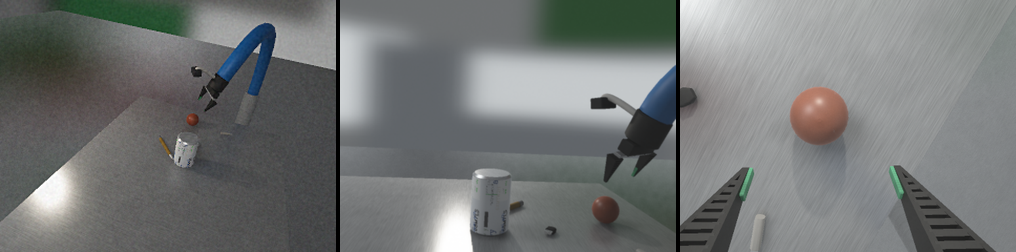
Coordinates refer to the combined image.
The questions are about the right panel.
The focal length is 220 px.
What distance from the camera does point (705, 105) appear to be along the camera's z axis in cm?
21.9

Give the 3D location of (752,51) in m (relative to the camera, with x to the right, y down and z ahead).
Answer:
(-0.100, -0.079, 0.218)

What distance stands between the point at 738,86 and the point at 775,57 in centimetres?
5.0

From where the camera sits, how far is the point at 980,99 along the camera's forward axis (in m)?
0.96

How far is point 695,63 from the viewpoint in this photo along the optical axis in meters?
0.21

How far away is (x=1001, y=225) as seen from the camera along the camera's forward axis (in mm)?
1078

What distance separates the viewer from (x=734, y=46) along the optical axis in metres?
0.21

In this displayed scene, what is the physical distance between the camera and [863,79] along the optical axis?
240 millimetres

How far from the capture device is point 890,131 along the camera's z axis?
0.25 metres

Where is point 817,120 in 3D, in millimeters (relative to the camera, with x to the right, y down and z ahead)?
(-27, -5, 183)

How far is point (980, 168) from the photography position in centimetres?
101.5

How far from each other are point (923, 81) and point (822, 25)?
0.410 ft
